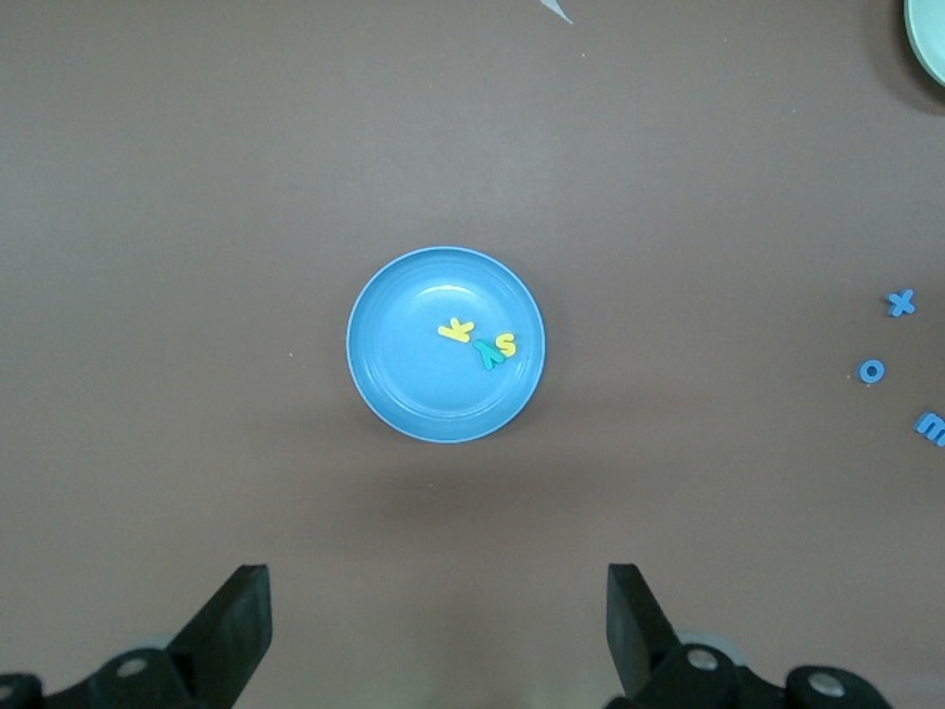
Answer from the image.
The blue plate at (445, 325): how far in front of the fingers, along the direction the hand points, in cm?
~42.3cm
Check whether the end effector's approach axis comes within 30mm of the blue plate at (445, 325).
No
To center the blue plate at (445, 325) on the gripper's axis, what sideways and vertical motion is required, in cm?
2.3cm left, 6.1cm up
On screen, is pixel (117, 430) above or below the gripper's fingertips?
Above
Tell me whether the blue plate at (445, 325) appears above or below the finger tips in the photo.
Above
